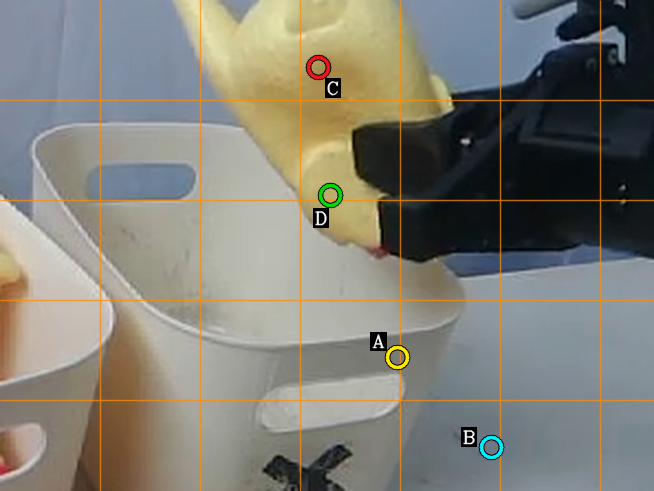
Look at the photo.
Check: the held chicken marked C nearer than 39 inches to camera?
Yes
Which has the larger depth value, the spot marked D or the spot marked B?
The spot marked B
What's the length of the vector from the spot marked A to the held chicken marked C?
Approx. 5.7 inches
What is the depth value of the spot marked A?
Approx. 20.0 inches
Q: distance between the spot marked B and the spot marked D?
Approx. 11.6 inches
